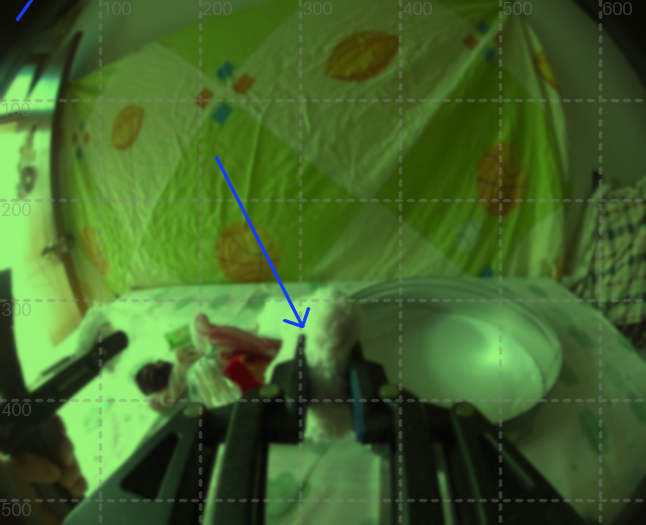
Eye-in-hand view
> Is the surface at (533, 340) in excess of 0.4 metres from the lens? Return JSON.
{"result": false}
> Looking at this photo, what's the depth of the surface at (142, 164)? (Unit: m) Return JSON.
{"result_m": 0.417}
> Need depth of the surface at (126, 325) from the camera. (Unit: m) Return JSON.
{"result_m": 0.402}
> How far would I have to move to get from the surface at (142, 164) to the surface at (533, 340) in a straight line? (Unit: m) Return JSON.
{"result_m": 0.798}
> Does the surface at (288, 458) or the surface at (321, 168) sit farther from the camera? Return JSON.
{"result": "surface at (321, 168)"}
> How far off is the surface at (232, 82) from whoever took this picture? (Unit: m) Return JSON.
{"result_m": 0.346}
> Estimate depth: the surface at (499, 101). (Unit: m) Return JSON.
{"result_m": 0.317}
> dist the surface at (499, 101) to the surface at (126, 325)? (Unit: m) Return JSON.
{"result_m": 0.922}
